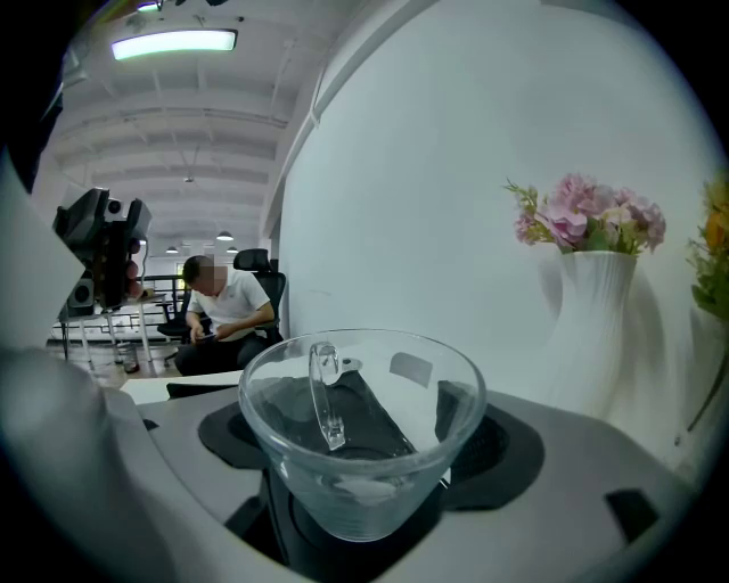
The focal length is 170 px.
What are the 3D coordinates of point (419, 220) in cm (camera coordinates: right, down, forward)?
(11.1, -15.0, 33.1)

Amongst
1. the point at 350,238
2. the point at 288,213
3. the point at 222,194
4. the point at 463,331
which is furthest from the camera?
the point at 222,194

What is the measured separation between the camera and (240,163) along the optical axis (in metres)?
2.842

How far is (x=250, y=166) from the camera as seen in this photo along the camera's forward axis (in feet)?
10.013

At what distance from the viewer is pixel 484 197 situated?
8.67 inches

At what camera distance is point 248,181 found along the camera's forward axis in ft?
11.589

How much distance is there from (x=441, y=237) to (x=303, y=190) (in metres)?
1.114

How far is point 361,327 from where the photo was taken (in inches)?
19.82

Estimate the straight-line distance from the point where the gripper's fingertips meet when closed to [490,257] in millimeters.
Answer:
250

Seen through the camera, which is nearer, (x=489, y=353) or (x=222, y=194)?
(x=489, y=353)

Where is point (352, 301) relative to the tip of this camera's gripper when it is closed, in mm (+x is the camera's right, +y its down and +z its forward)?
(-36, -27, 438)

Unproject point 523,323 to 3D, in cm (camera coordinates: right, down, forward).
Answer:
(21.3, 4.2, 18.4)

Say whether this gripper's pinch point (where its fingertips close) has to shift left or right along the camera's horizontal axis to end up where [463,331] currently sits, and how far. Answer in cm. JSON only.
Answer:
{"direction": "right", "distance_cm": 16.8}

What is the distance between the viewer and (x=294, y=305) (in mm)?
1198

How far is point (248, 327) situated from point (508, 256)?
1.176 metres

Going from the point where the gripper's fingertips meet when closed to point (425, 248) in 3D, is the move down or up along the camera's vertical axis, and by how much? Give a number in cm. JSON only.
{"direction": "up", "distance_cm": 14.0}

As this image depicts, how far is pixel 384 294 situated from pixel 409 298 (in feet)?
0.262

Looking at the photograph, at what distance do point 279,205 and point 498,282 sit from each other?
3072mm

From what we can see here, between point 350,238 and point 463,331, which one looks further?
point 350,238

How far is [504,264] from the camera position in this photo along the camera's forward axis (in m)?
0.206

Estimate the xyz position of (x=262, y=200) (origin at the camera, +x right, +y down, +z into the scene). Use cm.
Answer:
(-319.7, -285.5, 448.6)

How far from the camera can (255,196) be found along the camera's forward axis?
418.5cm

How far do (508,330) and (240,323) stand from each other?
3.847ft

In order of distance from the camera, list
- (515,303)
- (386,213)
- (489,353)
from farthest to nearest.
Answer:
(386,213) → (489,353) → (515,303)

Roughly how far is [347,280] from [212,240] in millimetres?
6937

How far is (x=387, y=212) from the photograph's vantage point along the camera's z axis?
0.407 m

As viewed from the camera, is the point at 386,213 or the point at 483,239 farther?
the point at 386,213
